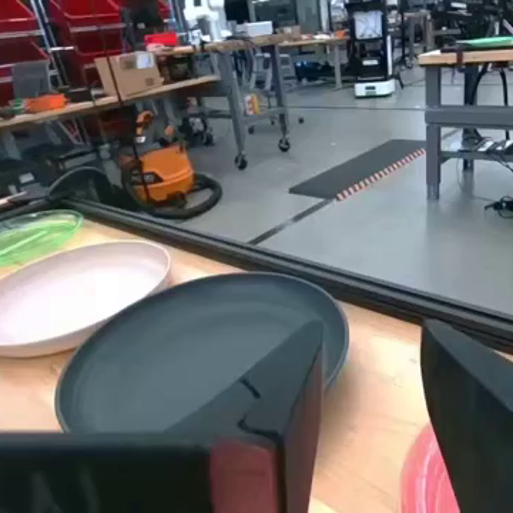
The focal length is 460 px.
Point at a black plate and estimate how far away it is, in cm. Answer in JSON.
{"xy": [185, 341], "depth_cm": 36.2}
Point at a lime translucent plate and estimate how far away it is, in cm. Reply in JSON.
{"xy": [24, 237], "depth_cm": 60.2}
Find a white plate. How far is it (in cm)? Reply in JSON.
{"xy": [40, 311], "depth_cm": 44.0}
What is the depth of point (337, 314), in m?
0.337
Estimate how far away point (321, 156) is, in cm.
383.6
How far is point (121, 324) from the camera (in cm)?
36.3
